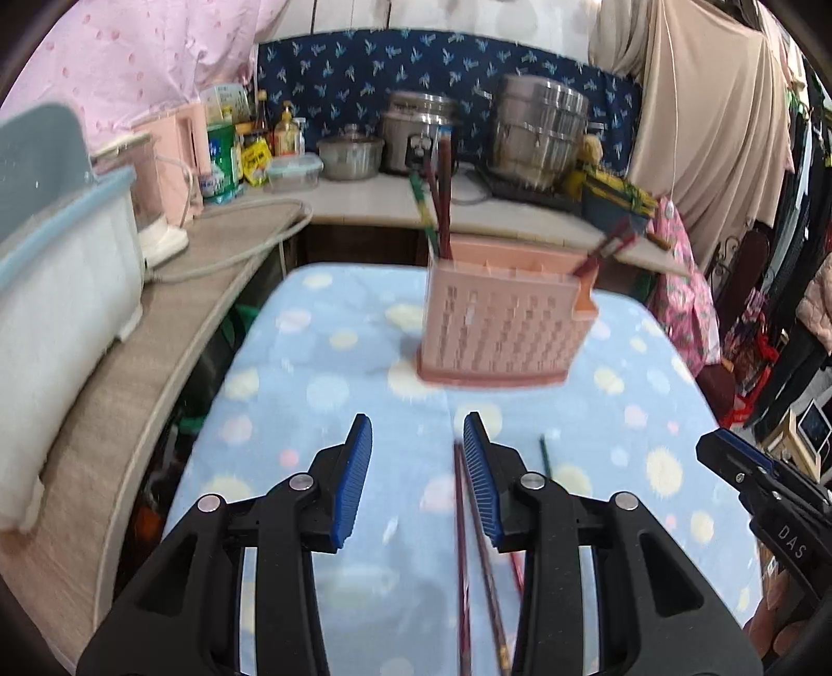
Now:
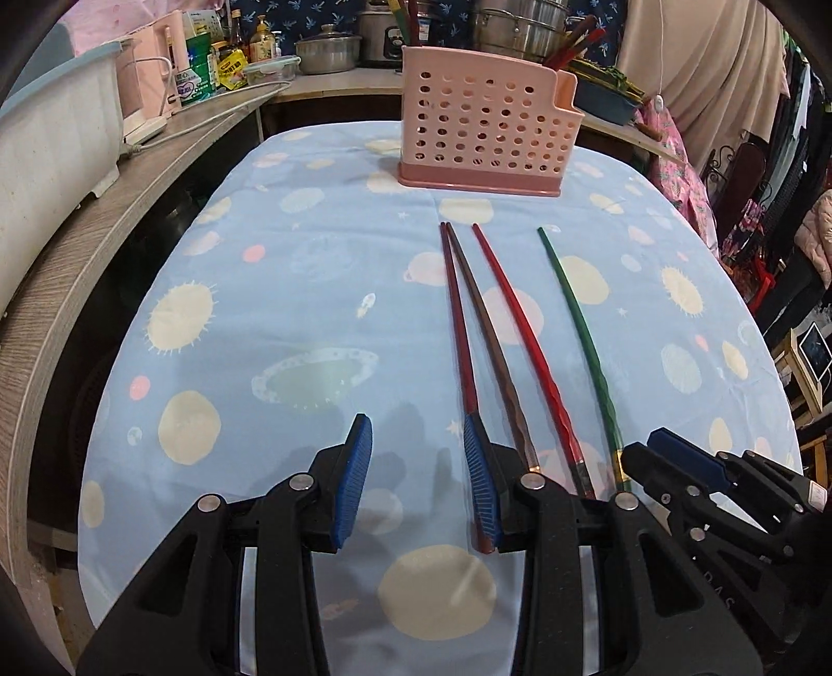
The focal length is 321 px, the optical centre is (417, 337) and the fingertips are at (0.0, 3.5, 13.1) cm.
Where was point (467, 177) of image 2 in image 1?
[481, 379]
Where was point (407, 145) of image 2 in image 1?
[429, 350]
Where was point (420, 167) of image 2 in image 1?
[439, 373]
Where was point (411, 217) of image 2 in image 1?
[428, 431]
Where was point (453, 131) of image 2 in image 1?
[473, 342]
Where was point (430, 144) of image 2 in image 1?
[450, 352]
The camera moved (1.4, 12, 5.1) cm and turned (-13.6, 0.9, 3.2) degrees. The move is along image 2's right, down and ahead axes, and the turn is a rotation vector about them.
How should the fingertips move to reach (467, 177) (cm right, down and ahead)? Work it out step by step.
In image 1: (481, 379)
Lens distortion: too large to triangulate
Estimated depth: about 29.4 cm
Right of the camera: about 5.1 cm
Down from the camera: about -16.3 cm
Offset = (right, down, depth) - fingertips = (5.1, -16.3, 29.4) - (0.0, 3.5, 13.1) = (5.1, -19.8, 16.3) cm
Between the fingers? no
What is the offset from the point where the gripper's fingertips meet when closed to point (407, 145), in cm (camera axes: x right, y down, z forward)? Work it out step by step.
In image 1: (429, 350)
Lens distortion: too large to triangulate
Estimated depth: about 26.9 cm
Right of the camera: about -0.9 cm
Down from the camera: about -18.5 cm
Offset = (right, down, depth) - fingertips = (-0.9, -18.5, 26.9) - (0.0, 3.5, 13.1) = (-0.9, -22.0, 13.8) cm
Between the fingers? no
